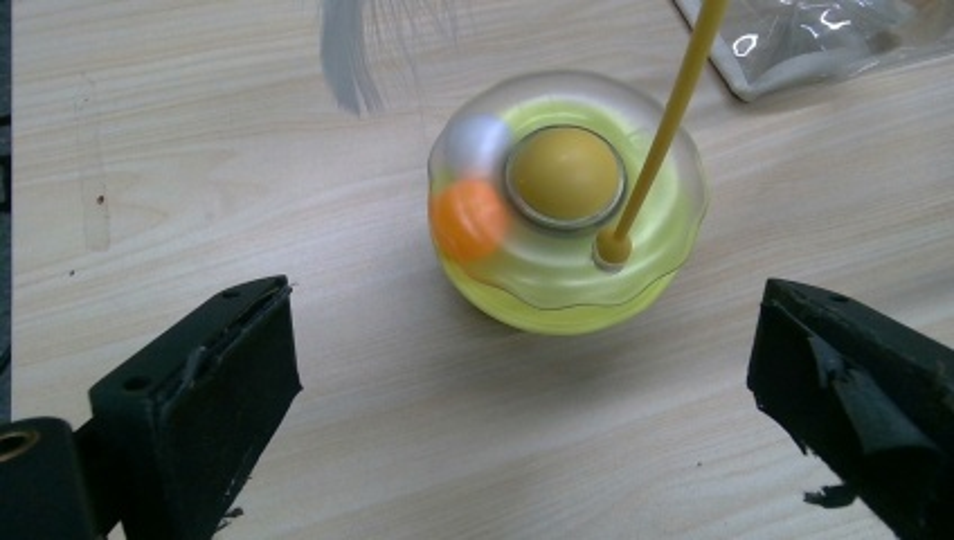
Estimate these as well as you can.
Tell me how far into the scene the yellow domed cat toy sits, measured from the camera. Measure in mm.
144
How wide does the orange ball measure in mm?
24
